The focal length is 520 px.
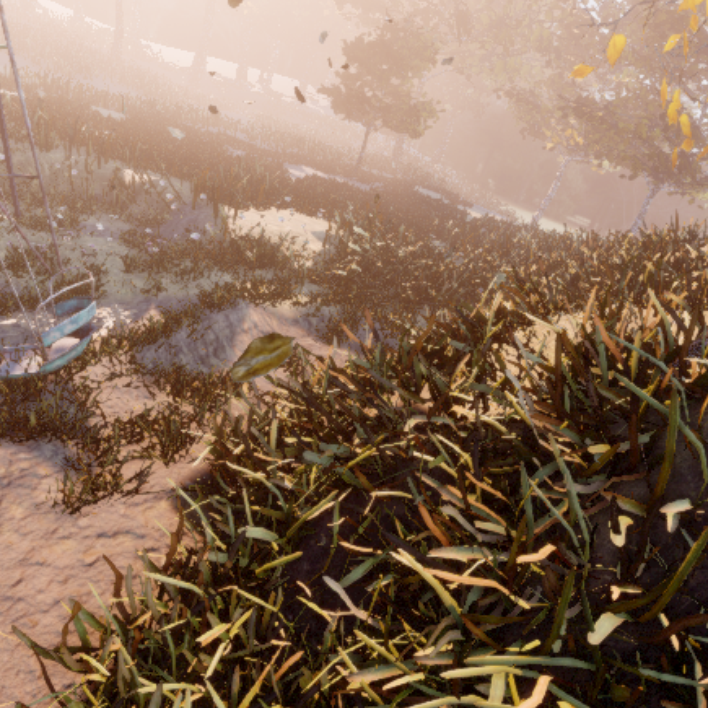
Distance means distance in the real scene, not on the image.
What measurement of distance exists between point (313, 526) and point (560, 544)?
11.2ft

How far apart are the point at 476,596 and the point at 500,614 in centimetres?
22

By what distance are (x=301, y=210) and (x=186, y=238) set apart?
20.1 ft

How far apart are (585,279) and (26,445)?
521 inches

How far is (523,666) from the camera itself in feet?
12.5

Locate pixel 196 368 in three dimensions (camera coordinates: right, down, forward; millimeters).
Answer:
(-3045, 287, 10058)

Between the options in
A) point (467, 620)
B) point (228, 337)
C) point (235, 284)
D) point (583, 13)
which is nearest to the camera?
point (467, 620)

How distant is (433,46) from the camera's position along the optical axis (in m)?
31.0

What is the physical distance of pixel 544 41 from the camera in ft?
135

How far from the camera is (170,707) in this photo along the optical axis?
4.43 meters

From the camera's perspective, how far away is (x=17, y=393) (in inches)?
286

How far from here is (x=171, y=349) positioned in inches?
393

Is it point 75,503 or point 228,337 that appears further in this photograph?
point 228,337

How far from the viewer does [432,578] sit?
409 cm

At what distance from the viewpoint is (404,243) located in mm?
17698

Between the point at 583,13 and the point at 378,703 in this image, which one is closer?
the point at 378,703

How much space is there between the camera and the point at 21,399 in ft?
25.0

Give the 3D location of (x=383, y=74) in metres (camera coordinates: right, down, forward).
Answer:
(1.66, -15.85, 29.84)

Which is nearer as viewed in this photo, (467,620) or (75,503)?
(467,620)

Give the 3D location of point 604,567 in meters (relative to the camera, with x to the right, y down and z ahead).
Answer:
(1.84, 1.57, 3.78)

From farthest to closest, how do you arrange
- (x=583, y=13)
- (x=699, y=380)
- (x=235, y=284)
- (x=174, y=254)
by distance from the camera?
(x=583, y=13) → (x=174, y=254) → (x=235, y=284) → (x=699, y=380)

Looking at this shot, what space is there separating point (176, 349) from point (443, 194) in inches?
1359

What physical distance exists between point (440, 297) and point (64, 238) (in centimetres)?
996
